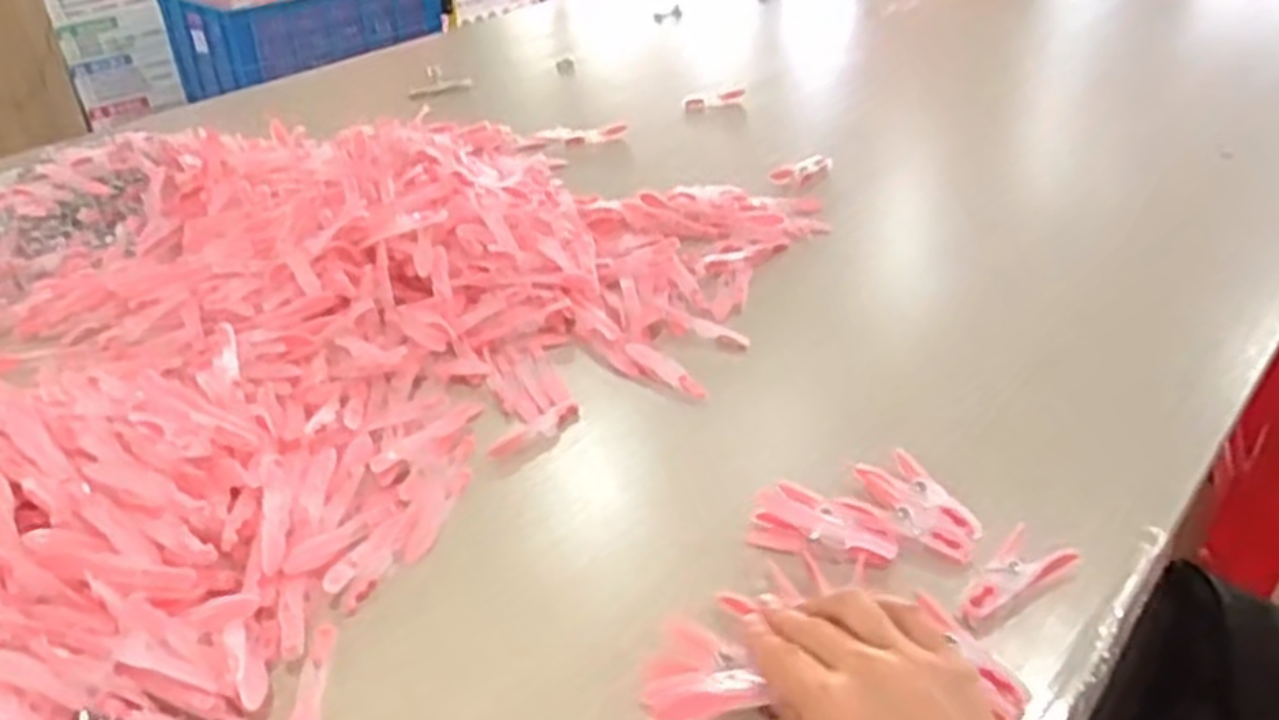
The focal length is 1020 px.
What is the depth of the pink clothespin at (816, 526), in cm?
56.7
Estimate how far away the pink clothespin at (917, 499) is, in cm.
58.0
